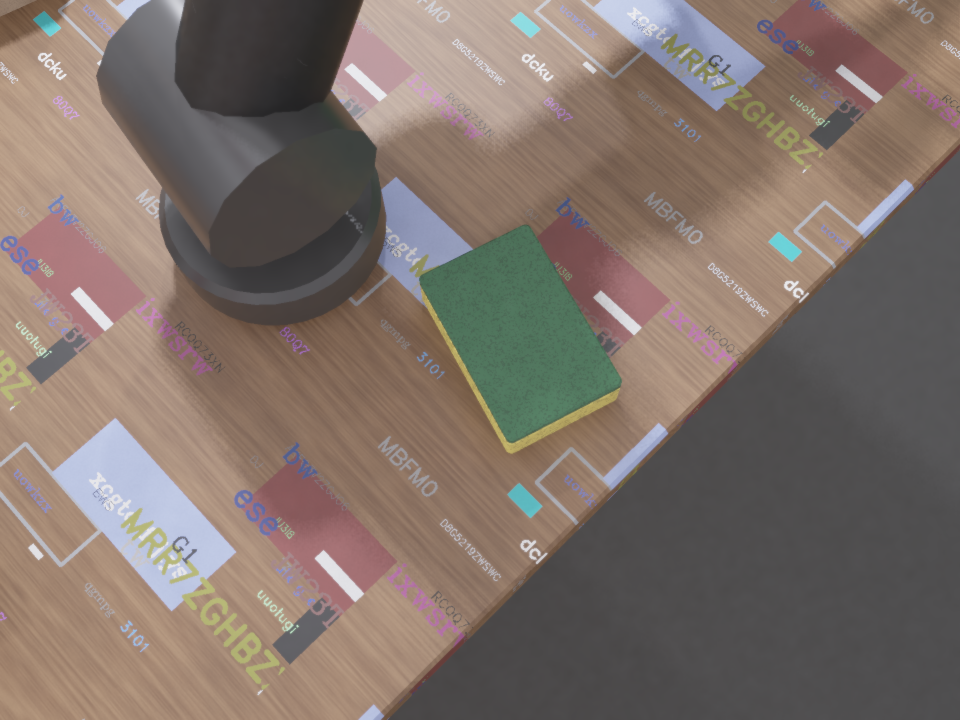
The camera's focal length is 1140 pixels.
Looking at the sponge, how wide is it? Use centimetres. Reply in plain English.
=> I'd put it at 6.1 cm.
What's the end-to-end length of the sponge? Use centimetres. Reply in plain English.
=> Around 9.3 cm long.
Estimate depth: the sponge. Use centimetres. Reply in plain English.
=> Depth: 52.1 cm.
